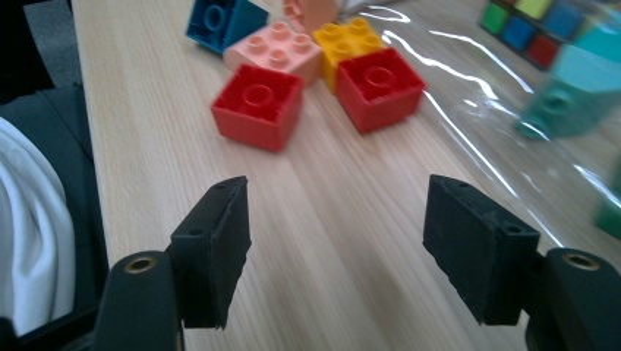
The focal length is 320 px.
Determine the distance from the colour cube at pixel (529, 22) to the teal brick at pixel (579, 88). No need to be exact.
Answer:
7 centimeters.
Depth to the white sleeve at pixel (30, 242), please. No need to be exact.
Answer:
18 centimeters.
The colour cube at pixel (529, 22) or the spot at (472, 164), which one's closer?
Answer:
The spot at (472, 164).
Between the spot at (95, 217) and the spot at (344, 214), what's closest to the camera?
Answer:
The spot at (344, 214).
i need the depth for the teal brick at pixel (579, 88)
No need to be exact.
Answer:
13 centimeters.
Is it more than 20 centimeters from the camera to the spot at (590, 199)?
Answer:
No.
For the spot at (198, 50) and the spot at (391, 220), whose distance to the camera is larger?
Answer:
The spot at (198, 50).
Camera-to-spot at (337, 16) range? No need to be exact.
Answer:
21 centimeters.
